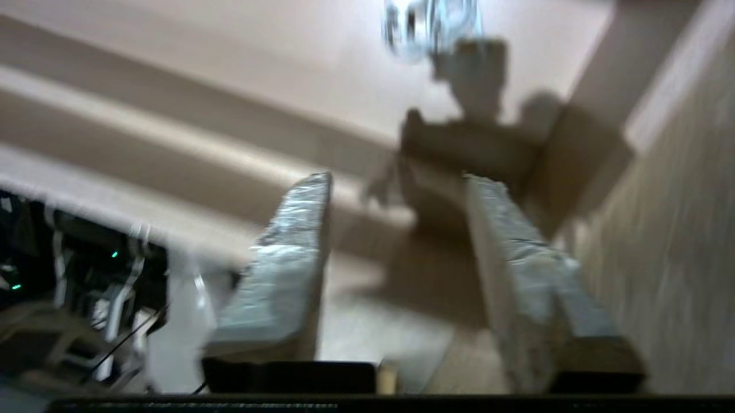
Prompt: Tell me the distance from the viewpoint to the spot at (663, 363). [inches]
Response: 11.3 inches.

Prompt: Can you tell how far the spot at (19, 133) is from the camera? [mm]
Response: 264 millimetres.

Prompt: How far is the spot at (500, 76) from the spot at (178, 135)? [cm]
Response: 28.5 centimetres.

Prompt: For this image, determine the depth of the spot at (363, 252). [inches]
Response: 10.4 inches.

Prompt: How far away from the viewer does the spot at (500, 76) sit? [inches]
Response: 13.1 inches.

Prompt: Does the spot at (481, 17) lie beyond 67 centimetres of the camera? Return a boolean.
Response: False

